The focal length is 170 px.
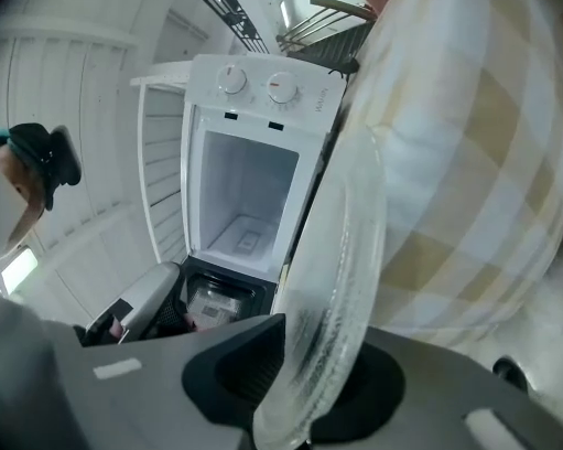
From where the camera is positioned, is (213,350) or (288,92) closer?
(213,350)

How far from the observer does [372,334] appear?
2.62 inches

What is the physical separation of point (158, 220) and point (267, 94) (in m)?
1.615

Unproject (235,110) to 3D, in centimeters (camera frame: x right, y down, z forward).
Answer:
(-7.8, -18.3, 24.0)

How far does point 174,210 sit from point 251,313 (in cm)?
167.0

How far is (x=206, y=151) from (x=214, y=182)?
88 mm

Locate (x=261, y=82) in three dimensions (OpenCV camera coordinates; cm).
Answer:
(-3.3, -20.0, 19.6)

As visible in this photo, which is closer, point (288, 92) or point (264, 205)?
point (288, 92)

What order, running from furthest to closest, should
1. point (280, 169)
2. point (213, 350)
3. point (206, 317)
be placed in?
point (280, 169)
point (206, 317)
point (213, 350)

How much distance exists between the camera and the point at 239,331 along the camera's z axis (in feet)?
0.250

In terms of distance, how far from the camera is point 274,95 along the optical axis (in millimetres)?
197

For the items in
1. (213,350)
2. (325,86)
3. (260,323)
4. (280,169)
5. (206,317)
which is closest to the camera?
(213,350)

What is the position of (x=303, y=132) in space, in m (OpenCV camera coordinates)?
(0.033, -0.148, 0.248)

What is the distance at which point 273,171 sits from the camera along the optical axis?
537 mm

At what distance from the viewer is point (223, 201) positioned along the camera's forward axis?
1.534 ft

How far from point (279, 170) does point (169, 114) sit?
1.267 m

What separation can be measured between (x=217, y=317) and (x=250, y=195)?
40.1 centimetres

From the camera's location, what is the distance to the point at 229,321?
312 millimetres

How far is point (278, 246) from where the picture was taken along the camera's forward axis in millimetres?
360

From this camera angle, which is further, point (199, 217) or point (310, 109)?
point (199, 217)

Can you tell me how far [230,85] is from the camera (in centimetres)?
19.7

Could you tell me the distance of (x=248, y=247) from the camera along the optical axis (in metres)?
0.504

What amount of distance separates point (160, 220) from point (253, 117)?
1.584 metres
